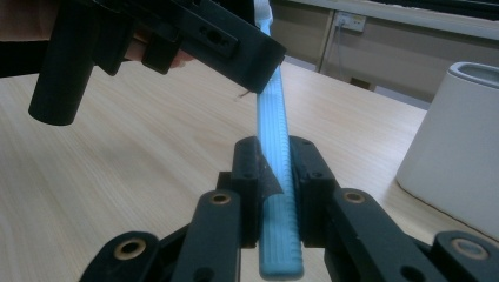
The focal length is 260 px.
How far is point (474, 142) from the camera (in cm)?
18.6
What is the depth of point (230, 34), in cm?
10.5
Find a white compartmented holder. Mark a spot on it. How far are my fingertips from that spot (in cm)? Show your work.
Where the fingertips would meet: at (269, 155), depth ≈ 11.2 cm
White compartmented holder: at (447, 173), depth ≈ 20.6 cm
Ahead = object depth − fingertip depth = 20.6 − 11.2 = 9.4 cm
Right of the fingertips ≈ 15.2 cm
Down from the fingertips ≈ 2.0 cm
Straight-line distance = √(ahead² + right² + down²) = √(9.4² + 15.2² + 2.0²) = 18.0 cm
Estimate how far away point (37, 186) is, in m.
0.20
